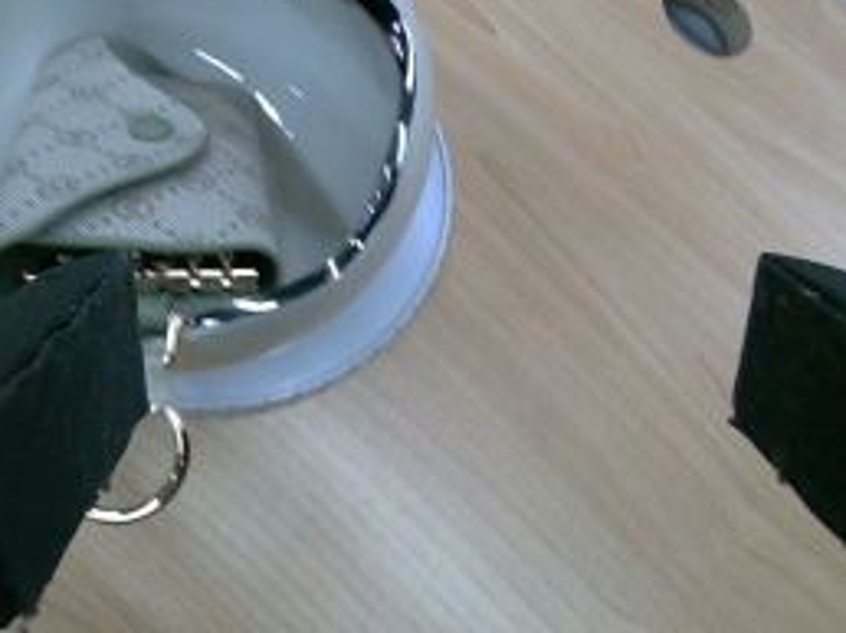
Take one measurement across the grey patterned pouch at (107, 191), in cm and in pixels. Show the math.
Real size ~ 6.2 cm
Edges: (10, 161), (273, 243)
Apparent size = sqrt((273 - 10)**2 + (243 - 161)**2) = 275 px
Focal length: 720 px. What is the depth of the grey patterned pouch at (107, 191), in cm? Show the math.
Distance = focal length * real size / apparent size = 720 * 6.2 / 275 = 16.2 cm
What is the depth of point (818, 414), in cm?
7.9
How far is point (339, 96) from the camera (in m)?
0.203
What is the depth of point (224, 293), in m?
0.151
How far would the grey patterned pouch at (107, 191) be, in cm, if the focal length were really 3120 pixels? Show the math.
Distance = focal length * real size / apparent size = 3120 * 6.2 / 275 = 70.3 cm
